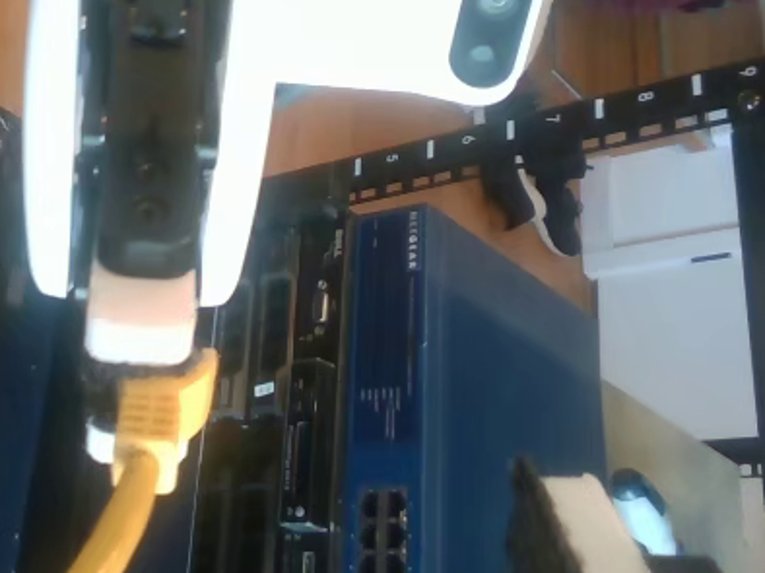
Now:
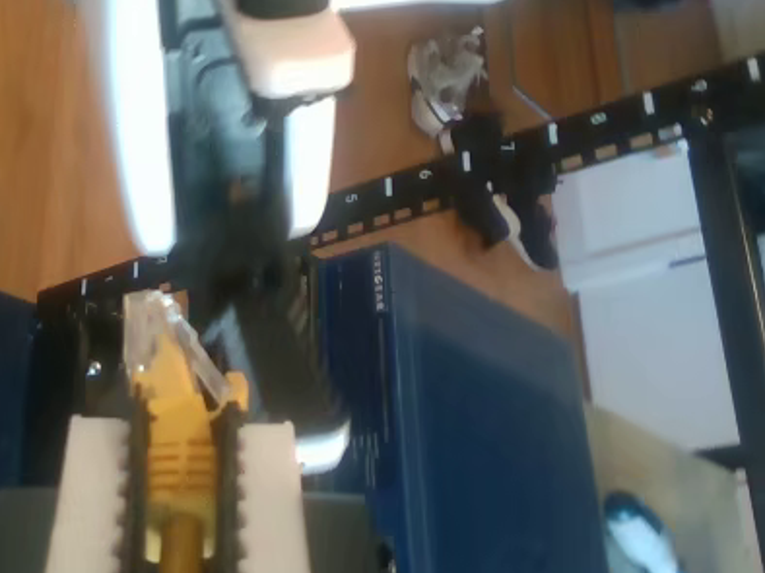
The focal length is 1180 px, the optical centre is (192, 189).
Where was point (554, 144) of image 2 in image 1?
[599, 119]
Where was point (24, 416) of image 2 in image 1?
[53, 345]
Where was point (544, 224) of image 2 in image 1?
[570, 209]
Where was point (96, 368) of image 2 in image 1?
hidden
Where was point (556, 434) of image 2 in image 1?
[571, 405]
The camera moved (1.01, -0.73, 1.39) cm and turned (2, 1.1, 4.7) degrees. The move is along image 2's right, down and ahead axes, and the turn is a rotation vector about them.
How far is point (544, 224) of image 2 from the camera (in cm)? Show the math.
Same point in image 1: (570, 209)
Lens distortion: small
Corrected for the turn = (570, 209) rotated by (-2, -1.1, -4.7) degrees = (548, 220)
Parallax in x = 548 - 544 = 4 px, too small to triangulate
Depth by eye ≈ 319.5 cm
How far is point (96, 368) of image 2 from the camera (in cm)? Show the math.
Same point in image 1: hidden, so can't triangulate
Depth by eye ≈ 73.2 cm
